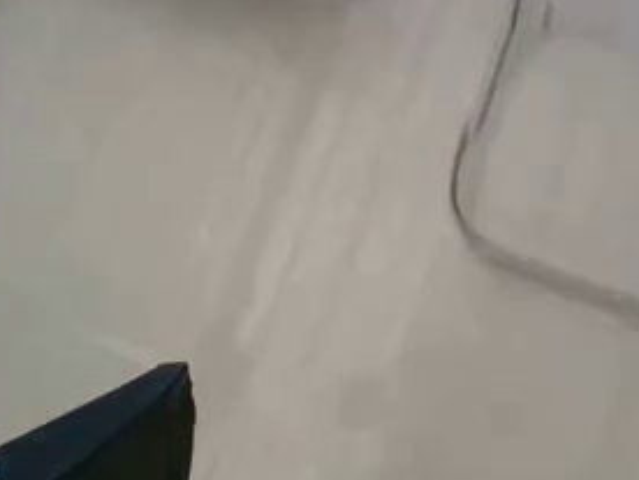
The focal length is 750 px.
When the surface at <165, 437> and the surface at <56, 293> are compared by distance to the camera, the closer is the surface at <165, 437>.
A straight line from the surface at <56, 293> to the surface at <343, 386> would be 0.175 m long.
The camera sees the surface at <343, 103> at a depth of 0.433 m.
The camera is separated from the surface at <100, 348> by 0.429 m.
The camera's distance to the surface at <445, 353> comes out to 0.403 m.
